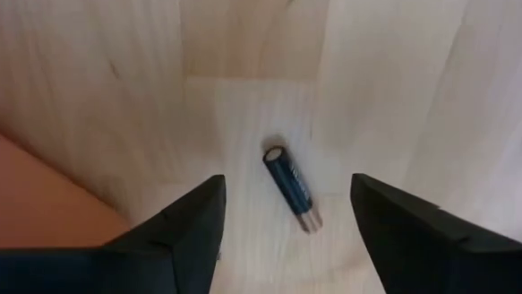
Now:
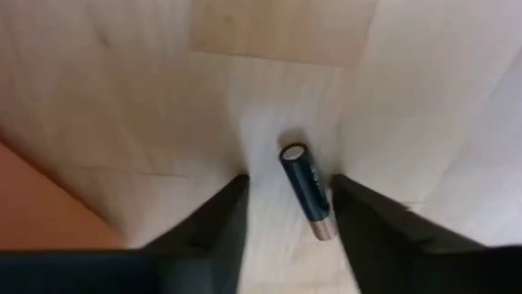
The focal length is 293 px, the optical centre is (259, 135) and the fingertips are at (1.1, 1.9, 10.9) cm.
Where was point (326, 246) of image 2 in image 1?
[314, 238]
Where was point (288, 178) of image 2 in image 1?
[272, 174]
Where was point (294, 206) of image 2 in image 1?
[280, 198]
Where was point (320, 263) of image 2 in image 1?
[310, 255]
